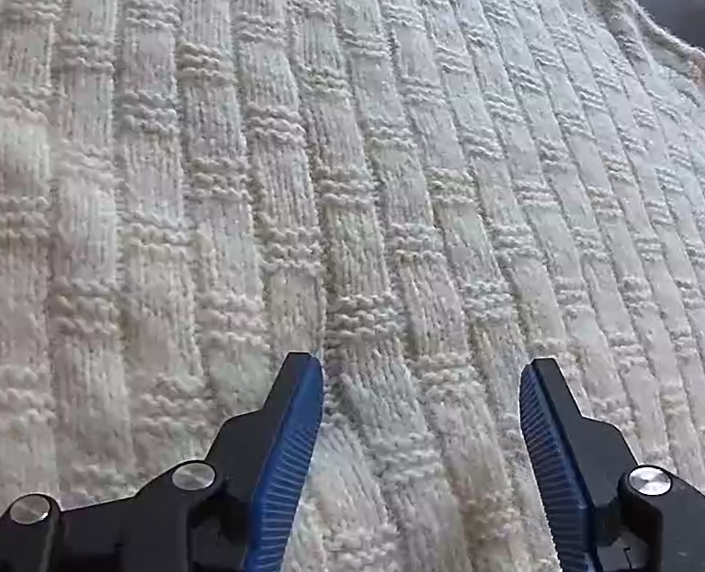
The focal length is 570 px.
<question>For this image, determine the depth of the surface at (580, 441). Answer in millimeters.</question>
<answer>88 millimeters.</answer>
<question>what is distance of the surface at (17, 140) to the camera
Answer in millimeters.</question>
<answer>113 millimeters.</answer>
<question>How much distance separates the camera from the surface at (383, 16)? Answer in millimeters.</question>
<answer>179 millimeters.</answer>
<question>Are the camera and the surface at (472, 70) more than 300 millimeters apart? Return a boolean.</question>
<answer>False</answer>
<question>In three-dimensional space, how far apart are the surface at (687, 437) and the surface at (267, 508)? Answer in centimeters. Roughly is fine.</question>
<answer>14 centimeters.</answer>
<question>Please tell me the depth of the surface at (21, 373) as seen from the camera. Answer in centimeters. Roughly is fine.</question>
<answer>10 centimeters.</answer>
